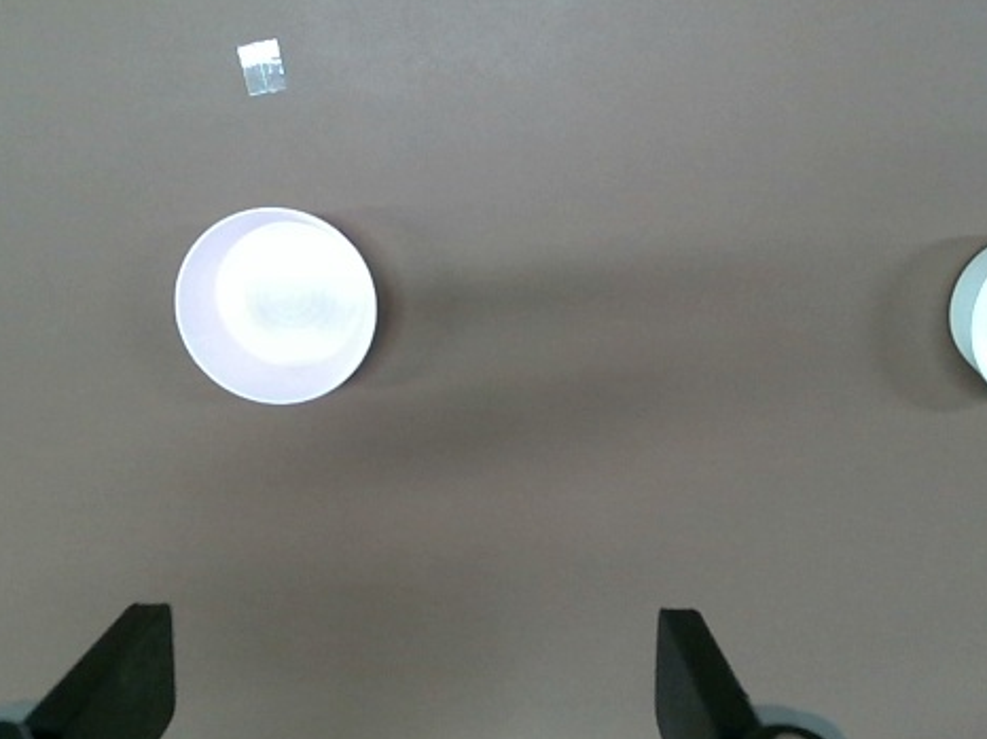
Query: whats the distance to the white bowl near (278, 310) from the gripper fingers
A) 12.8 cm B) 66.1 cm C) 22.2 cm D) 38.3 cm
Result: D)
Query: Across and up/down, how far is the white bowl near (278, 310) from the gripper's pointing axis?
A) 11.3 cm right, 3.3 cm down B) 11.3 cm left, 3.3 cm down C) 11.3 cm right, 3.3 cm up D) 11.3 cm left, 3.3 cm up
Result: D)
